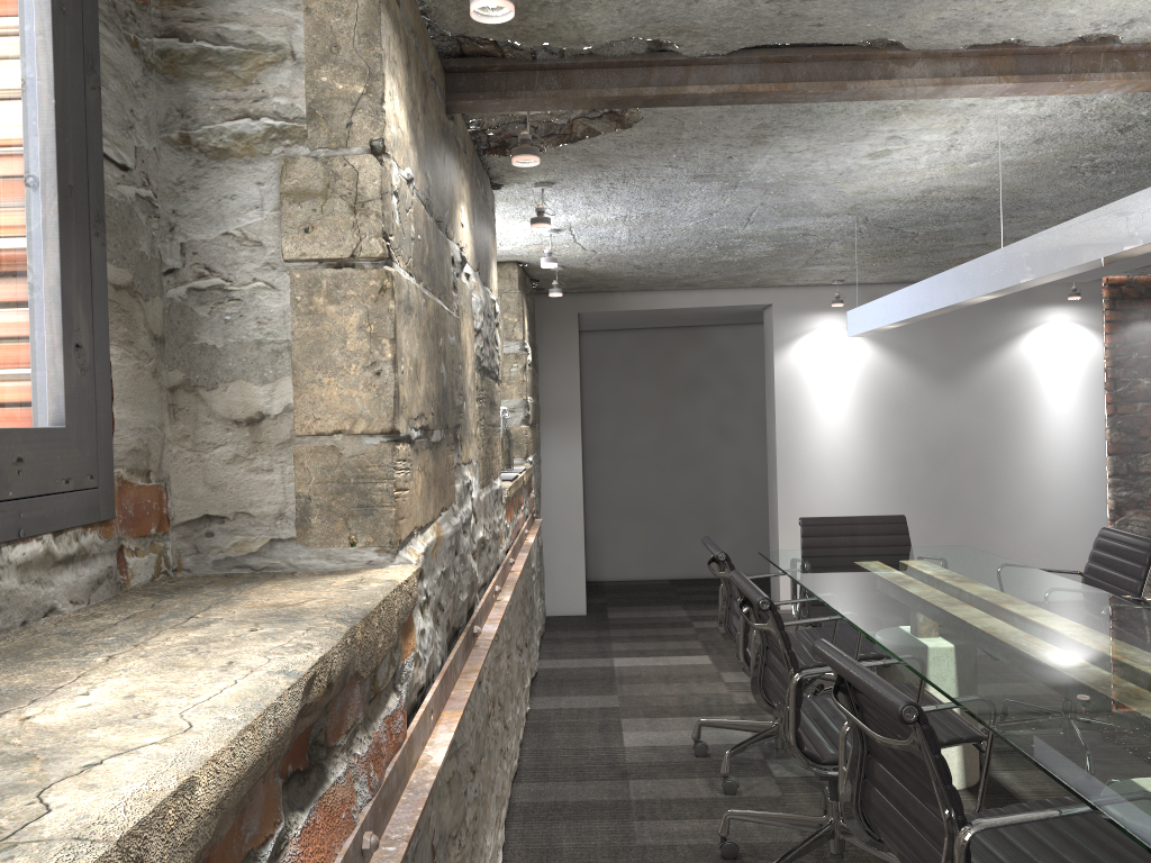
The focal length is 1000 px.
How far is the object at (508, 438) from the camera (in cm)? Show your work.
Endpoints: (504, 407), (508, 469)
Physical size ≈ 29.4 cm
Apparent size = √((508 - 504)² + (469 - 407)²) = 62 px
Distance = focal length × physical size / apparent size = 1000 × 29.4 / 62 = 474.2 cm
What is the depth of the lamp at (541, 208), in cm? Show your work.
Endpoints: (544, 181), (539, 229)
Physical size ≈ 17.4 cm
Apparent size = √((544 - 539)² + (229 - 181)²) = 48 px
Distance = focal length × physical size / apparent size = 1000 × 17.4 / 48 = 362.5 cm
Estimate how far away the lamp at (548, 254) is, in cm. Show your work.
Endpoints: (551, 228), (549, 269)
Physical size ≈ 17.9 cm
Apparent size = √((551 - 549)² + (269 - 228)²) = 41 px
Distance = focal length × physical size / apparent size = 1000 × 17.9 / 41 = 436.6 cm
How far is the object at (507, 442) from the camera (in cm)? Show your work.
Endpoints: (506, 407), (507, 470)
Physical size ≈ 29.4 cm
Apparent size = √((507 - 506)² + (470 - 407)²) = 63 px
Distance = focal length × physical size / apparent size = 1000 × 29.4 / 63 = 466.7 cm
